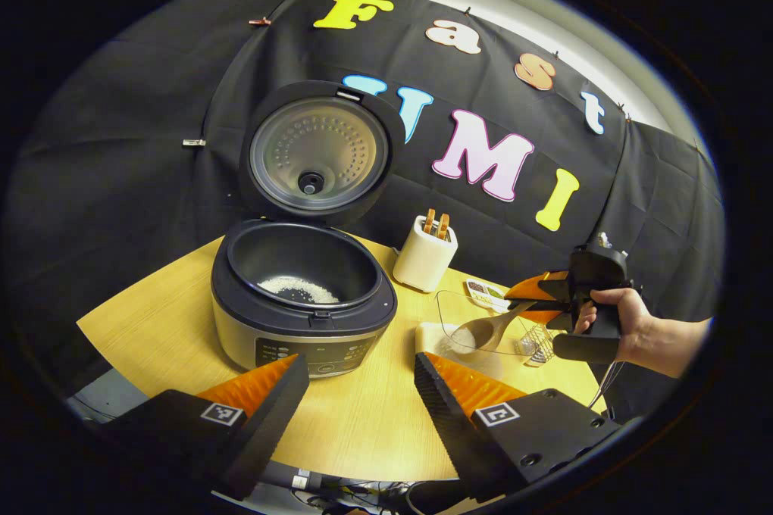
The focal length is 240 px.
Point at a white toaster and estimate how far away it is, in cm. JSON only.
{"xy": [424, 257], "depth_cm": 57.9}
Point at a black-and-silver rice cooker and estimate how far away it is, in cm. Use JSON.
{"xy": [302, 304], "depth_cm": 22.3}
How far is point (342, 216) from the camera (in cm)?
40.9
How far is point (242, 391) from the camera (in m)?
0.09
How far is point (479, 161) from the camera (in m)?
0.76
